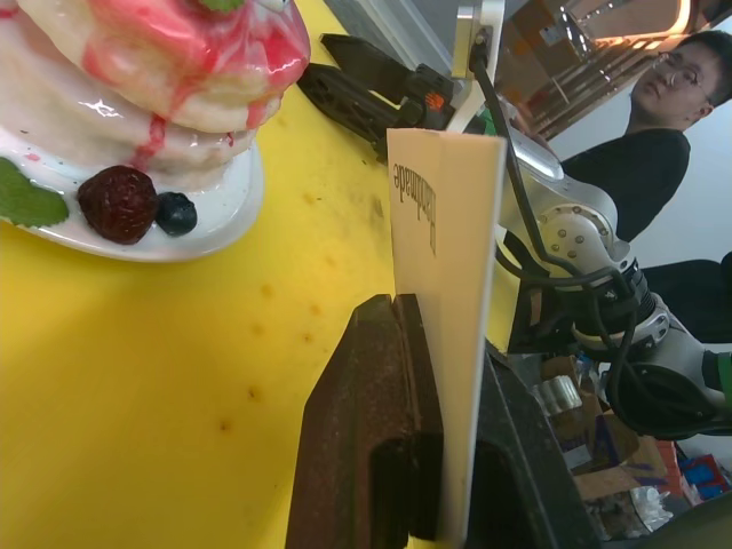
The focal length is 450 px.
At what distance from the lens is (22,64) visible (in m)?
0.11

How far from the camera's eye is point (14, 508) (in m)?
0.09

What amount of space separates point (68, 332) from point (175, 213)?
4.3 cm

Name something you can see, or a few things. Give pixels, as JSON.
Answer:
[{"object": "person", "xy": [669, 126]}]

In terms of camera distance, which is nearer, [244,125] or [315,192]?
[244,125]

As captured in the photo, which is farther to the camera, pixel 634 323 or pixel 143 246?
pixel 634 323

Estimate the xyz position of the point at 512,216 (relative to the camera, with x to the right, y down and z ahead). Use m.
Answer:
(0.097, -0.039, 0.299)

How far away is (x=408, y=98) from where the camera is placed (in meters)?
0.29

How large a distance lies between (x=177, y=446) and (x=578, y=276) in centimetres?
27.4

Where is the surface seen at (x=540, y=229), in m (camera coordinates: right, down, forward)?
(0.117, -0.031, 0.303)

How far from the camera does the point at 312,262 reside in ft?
0.67

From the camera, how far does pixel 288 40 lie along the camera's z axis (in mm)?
134

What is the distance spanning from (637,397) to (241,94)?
0.34 meters

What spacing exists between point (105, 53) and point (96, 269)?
59 mm

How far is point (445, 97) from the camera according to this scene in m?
0.28

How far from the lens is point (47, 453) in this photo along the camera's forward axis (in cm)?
9.7

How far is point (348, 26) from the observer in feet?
1.43

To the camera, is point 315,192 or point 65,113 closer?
point 65,113
